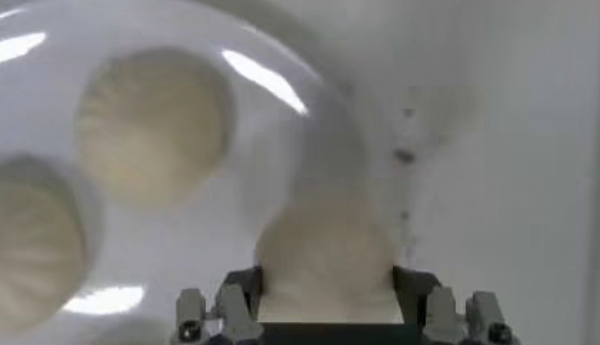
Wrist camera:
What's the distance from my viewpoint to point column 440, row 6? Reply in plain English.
Point column 440, row 6 has a depth from the camera of 343 millimeters.

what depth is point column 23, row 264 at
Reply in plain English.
The camera sees point column 23, row 264 at a depth of 285 millimeters.

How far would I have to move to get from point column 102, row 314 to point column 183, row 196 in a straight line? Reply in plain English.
As the crow flies, point column 102, row 314 to point column 183, row 196 is 89 millimeters.

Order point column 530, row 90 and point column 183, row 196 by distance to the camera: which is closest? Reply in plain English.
In this photo, of point column 530, row 90 and point column 183, row 196, the one closer to the camera is point column 183, row 196.

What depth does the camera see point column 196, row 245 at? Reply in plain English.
The scene depth at point column 196, row 245 is 307 millimeters.

